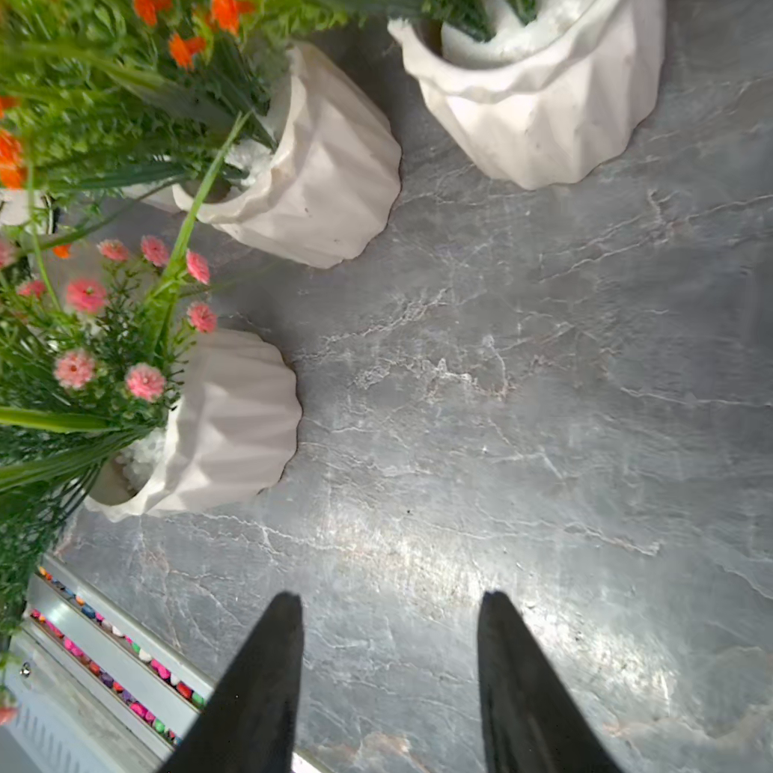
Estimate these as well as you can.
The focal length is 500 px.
Input: What's the forward offset of the white pot @ [542, 115] from the fingertips along the tool axis? Give it in mm.
Output: The white pot @ [542, 115] is 119 mm ahead.
Input: is it lined up with the pink plant @ [144, 377] within 38 mm or not
Output: No
Input: How far in front of the tool tip does the pink plant @ [144, 377] sit along the gripper's pointing direction, ignoring sideways offset? Give it in mm.
Output: Something like 64 mm.
Input: Checking alignment with the white pot @ [542, 115]: does the arm go left or right?
Output: Right, judging by the image.
Input: Teleop check: in the wrist view, should I jog up or down to line up with the white pot @ [542, 115], and how far? Give it in mm.
Output: Looks like 75 mm up.
